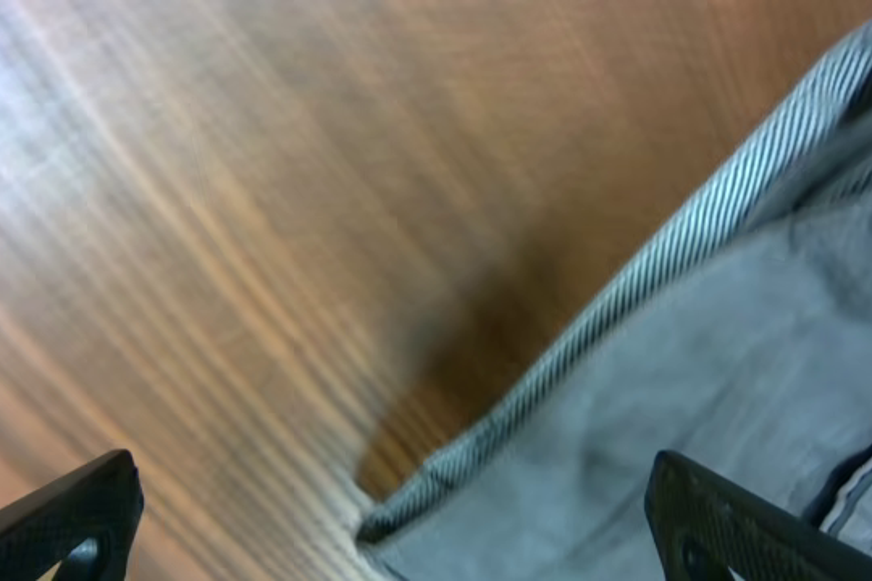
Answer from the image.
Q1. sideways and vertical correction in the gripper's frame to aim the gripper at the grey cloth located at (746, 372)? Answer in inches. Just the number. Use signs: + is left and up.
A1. -4.7, -1.2

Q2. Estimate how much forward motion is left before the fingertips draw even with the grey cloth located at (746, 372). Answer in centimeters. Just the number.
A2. 7.6

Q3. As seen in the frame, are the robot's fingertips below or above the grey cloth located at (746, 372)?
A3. below

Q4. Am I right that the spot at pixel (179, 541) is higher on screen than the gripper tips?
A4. no

